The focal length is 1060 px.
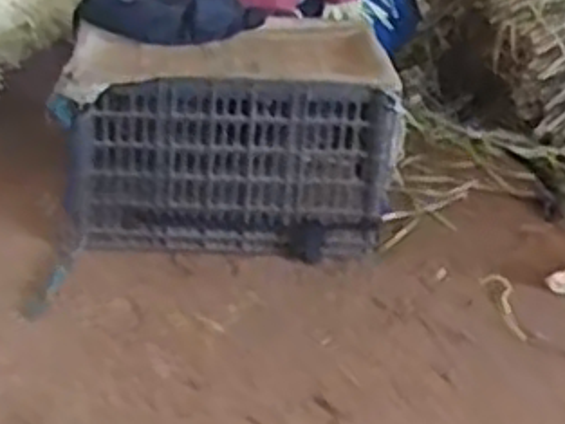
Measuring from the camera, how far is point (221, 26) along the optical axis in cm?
184.4

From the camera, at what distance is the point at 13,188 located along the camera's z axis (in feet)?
5.785

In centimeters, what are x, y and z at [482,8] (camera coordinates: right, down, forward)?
(39.9, -40.7, 212.4)

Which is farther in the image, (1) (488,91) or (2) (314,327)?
(1) (488,91)

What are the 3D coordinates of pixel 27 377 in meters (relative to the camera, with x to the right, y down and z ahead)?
(-0.367, 0.240, 1.512)

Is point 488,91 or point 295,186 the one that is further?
point 488,91

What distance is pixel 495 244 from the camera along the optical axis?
193.1cm

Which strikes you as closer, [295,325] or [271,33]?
[295,325]

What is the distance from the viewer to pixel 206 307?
157.9cm

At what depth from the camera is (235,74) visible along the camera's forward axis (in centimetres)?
168.3

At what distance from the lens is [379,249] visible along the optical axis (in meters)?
1.841

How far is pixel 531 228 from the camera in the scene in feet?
6.434

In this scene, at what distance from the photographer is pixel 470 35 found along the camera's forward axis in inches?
85.58

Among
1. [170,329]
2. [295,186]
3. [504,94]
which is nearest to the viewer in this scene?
[170,329]

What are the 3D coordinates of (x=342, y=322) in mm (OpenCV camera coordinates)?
(92, 171, 1664)

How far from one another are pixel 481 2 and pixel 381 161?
0.604m

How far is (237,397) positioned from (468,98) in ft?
3.335

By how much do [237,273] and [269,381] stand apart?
0.230 meters

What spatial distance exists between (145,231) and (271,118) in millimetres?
279

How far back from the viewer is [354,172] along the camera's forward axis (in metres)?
1.697

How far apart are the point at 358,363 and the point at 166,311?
291 mm

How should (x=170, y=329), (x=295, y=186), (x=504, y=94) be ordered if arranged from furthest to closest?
(x=504, y=94)
(x=295, y=186)
(x=170, y=329)

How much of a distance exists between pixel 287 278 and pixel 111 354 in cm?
31.9
